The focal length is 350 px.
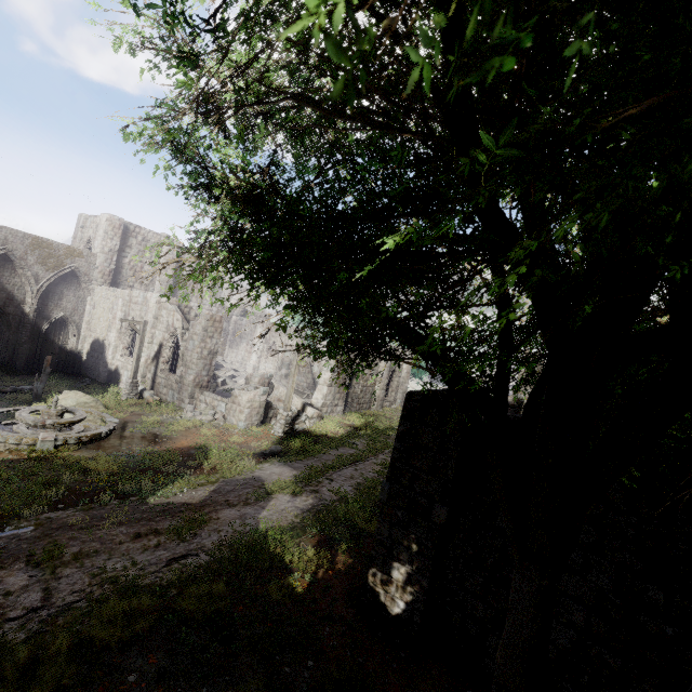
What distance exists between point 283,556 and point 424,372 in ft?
102

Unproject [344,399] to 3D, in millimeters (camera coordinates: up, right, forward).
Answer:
(-3966, -120, 25641)

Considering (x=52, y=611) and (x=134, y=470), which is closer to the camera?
(x=52, y=611)

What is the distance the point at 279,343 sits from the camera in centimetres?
3638

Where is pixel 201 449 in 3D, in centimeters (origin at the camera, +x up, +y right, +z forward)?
(-418, -585, 1402)

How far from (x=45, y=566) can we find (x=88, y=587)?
115 cm

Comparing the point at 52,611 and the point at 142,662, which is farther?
the point at 52,611

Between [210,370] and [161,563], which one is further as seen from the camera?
[210,370]

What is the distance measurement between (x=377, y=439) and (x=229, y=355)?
25.9 metres

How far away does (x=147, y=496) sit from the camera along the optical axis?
973 cm

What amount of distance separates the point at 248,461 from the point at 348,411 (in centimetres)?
1421

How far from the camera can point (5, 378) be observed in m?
21.4

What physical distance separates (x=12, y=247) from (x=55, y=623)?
91.1 feet

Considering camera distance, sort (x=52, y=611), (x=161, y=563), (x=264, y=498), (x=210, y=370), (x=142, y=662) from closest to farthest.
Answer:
1. (x=142, y=662)
2. (x=52, y=611)
3. (x=161, y=563)
4. (x=264, y=498)
5. (x=210, y=370)

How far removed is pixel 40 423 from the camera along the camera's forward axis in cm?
1208

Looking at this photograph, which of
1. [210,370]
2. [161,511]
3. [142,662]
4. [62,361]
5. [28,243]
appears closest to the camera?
[142,662]

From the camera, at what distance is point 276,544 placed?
8.16 metres

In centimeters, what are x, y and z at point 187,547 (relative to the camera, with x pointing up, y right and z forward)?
(-464, -365, 796)

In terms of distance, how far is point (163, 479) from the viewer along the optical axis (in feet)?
36.1

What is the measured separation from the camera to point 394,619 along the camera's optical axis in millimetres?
6848

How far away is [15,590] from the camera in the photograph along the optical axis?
238 inches

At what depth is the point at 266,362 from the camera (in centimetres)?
3741

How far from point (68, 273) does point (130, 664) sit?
30.1m
